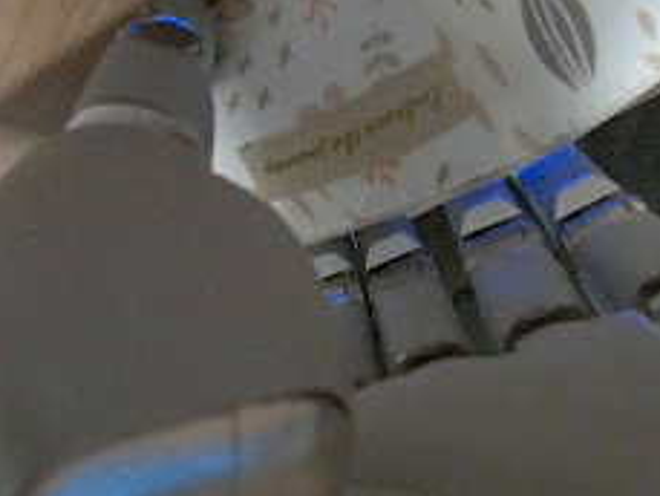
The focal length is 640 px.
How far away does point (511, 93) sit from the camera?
0.117m

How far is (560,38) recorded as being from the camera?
114 mm

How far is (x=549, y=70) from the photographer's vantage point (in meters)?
0.115

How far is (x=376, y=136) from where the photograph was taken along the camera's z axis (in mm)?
121

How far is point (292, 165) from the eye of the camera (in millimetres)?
125

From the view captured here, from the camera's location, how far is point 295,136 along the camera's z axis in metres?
0.124

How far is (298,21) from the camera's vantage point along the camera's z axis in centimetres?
12.2

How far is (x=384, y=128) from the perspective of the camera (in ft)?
0.395

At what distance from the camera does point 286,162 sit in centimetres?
12.5
